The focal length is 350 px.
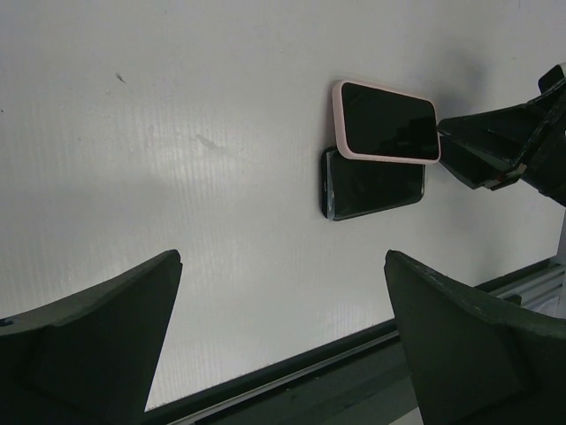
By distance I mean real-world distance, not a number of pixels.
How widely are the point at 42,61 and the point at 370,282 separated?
36.9 centimetres

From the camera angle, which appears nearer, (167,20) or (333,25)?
(167,20)

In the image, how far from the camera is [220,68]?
10.66 inches

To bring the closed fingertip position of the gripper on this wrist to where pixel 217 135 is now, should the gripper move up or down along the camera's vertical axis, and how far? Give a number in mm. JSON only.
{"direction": "up", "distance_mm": 84}

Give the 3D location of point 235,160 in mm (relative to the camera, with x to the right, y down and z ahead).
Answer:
(-42, -48, 293)

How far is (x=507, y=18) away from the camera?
18.07 inches

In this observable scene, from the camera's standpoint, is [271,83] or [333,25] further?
[333,25]

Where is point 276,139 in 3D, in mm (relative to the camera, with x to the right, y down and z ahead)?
(-8, -70, 309)

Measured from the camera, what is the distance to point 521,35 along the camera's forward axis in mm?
485

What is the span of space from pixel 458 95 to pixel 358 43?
17.9 cm

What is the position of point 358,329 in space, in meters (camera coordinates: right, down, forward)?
(0.089, 0.136, 0.422)

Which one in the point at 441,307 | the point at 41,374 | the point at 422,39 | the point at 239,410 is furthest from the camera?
the point at 422,39

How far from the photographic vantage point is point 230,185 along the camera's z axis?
295 mm

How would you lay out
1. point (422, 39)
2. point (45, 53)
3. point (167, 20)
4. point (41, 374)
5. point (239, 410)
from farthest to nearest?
point (422, 39) → point (239, 410) → point (167, 20) → point (45, 53) → point (41, 374)

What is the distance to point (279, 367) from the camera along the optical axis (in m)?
0.37

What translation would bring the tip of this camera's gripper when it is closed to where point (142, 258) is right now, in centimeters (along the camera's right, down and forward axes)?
(-10.9, 1.5, 11.9)

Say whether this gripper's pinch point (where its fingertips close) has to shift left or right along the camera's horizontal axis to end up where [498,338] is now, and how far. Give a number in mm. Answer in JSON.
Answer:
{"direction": "right", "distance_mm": 45}

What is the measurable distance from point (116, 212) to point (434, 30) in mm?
386

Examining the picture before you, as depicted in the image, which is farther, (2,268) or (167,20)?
(167,20)

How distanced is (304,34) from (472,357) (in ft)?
0.97

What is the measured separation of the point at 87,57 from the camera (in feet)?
0.73

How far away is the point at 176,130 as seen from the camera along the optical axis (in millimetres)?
263

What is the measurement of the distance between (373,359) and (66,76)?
435mm

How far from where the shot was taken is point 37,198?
0.736 feet

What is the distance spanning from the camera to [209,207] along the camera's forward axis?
0.948ft

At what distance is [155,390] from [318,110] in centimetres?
29.0

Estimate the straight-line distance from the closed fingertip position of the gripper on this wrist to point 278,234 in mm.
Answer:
181
